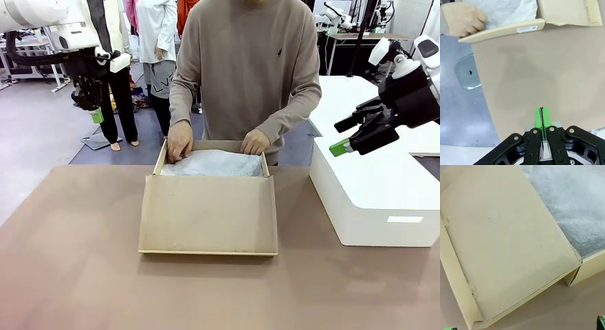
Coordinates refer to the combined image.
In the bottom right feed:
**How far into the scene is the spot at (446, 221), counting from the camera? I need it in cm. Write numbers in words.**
fifty-six centimetres

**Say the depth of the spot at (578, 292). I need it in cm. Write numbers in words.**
forty-nine centimetres

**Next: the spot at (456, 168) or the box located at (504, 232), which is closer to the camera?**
the box located at (504, 232)

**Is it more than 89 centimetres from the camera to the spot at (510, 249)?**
no

